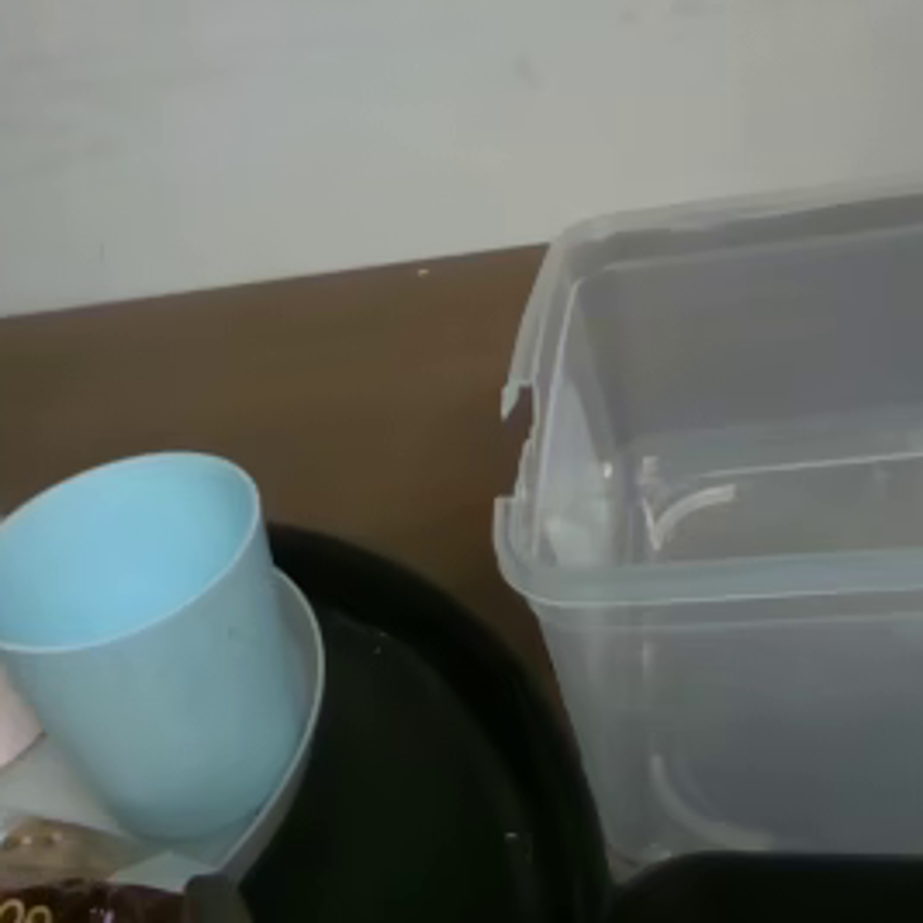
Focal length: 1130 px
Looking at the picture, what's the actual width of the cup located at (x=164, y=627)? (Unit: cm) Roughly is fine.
6cm wide.
